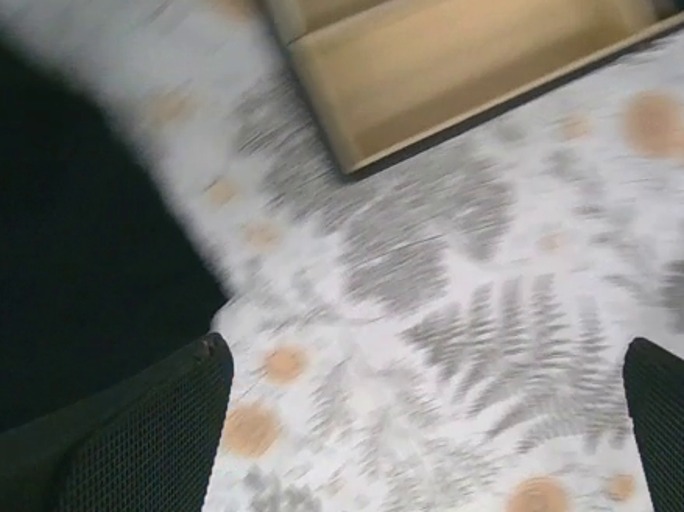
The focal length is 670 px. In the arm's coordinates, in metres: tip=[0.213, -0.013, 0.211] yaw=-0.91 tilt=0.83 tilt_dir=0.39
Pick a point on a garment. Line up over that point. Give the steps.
Garment: at (58, 282)
Going straight down, the gripper lands at: (322, 269)
Gap right in the picture ≈ -0.115 m
Gap up in the picture ≈ 0.000 m
Picture right, in the arm's axes = (cos(yaw), sin(yaw)) = (cos(-0.91), sin(-0.91)) = (0.614, -0.790)
Picture up, in the arm's axes = (-sin(yaw), cos(yaw)) = (0.790, 0.614)
Move = gap right × picture right + gap up × picture up = -0.115 × (0.614, -0.790) + 0.000 × (0.790, 0.614) = (-0.071, 0.091) m
Target = tip + move = (0.213, -0.013) + (-0.071, 0.091) = (0.142, 0.078) m
Length of the move = √((-0.071)² + 0.091²) = 0.115 m
Lined up already (within 0.02 m)? 0.115 ≥ 0.02, so no
